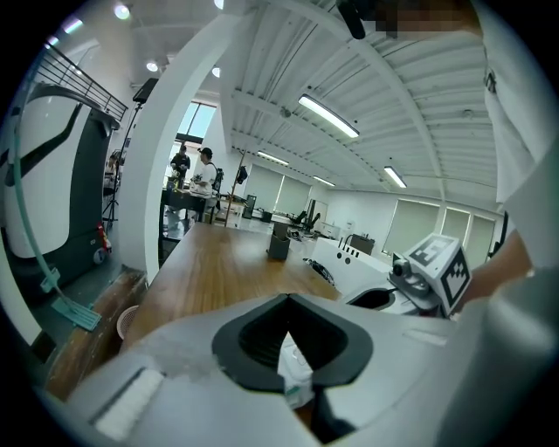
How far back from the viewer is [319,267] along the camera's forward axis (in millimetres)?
2202

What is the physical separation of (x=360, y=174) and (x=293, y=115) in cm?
302.5

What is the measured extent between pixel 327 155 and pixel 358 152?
1026 millimetres

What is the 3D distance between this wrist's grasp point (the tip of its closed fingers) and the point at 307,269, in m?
0.52

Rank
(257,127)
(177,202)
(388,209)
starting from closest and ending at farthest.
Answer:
(177,202) → (257,127) → (388,209)

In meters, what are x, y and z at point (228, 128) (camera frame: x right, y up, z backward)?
(-1.509, 2.702, -2.993)

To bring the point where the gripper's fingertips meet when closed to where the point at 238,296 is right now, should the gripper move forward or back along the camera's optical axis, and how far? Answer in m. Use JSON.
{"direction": "forward", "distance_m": 0.201}

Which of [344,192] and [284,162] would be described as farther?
[344,192]

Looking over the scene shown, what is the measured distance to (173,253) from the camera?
373 mm

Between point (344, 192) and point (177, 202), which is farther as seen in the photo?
point (344, 192)

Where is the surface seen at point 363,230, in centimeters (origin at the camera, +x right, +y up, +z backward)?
(299.9, -12.7, -448.0)

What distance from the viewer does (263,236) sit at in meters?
0.94

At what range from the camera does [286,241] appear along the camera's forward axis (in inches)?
24.61

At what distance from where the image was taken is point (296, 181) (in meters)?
4.91

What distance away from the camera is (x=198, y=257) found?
16.44 inches

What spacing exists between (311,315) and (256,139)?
469.0 centimetres

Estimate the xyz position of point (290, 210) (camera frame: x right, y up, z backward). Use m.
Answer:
(0.285, 0.624, -5.166)

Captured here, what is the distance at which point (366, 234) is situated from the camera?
4.40 metres

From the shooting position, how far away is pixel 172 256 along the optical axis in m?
0.36

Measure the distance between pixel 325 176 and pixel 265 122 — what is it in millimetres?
2899

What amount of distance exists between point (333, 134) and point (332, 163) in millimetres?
1603

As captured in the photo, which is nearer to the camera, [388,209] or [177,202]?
[177,202]

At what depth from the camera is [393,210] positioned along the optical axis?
3.74 metres

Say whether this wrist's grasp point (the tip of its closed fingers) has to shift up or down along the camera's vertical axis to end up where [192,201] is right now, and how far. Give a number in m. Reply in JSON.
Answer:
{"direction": "up", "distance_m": 0.305}

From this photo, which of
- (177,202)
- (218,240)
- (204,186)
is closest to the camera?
(218,240)

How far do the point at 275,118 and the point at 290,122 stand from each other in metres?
0.59

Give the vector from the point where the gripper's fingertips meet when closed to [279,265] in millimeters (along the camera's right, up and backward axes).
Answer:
(-26, -118, -452)
